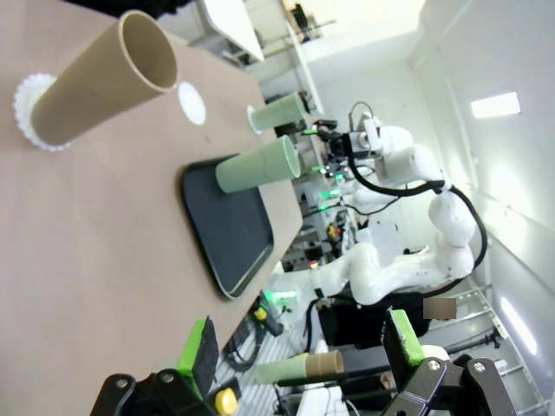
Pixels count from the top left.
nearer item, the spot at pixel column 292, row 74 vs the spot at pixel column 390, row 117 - the spot at pixel column 292, row 74
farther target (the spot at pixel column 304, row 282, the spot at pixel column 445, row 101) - the spot at pixel column 445, row 101
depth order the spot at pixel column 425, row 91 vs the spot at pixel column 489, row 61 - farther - the spot at pixel column 425, row 91
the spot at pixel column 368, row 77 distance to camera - 4.5 meters
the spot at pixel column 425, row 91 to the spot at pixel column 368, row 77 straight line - 0.9 meters
